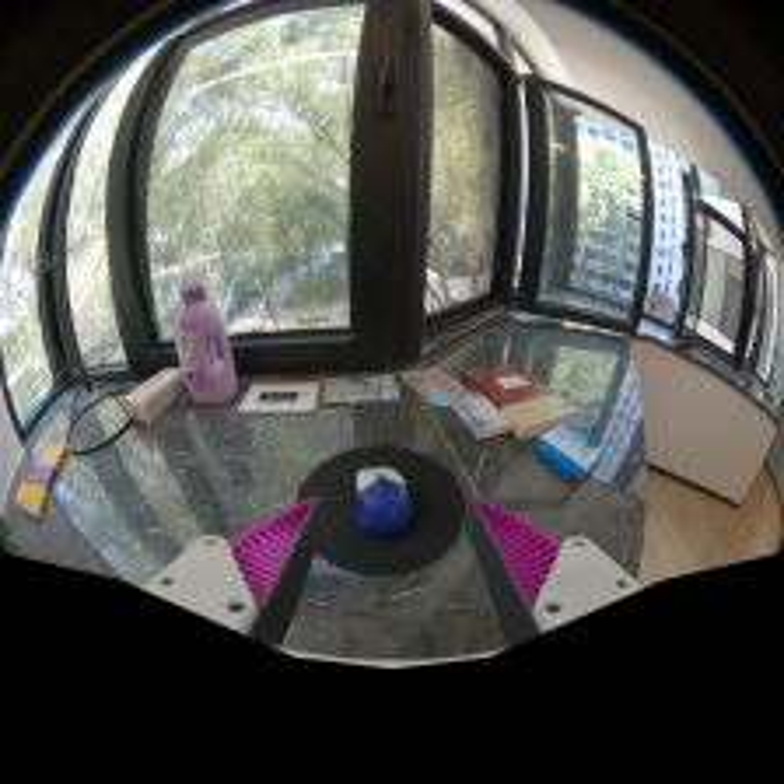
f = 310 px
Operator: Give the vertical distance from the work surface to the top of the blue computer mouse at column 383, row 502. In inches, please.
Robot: 1.7 inches
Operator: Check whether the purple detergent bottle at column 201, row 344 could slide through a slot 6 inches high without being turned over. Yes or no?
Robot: no
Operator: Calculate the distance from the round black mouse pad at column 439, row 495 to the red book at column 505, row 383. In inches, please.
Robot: 12.3 inches
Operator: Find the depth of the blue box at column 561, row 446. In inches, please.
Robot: 17.3 inches
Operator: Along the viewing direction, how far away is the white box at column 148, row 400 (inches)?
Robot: 18.7 inches
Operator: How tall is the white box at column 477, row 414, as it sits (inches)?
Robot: 0.9 inches
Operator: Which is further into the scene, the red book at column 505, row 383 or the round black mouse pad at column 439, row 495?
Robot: the red book
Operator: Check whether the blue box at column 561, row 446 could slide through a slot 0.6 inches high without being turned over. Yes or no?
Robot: no
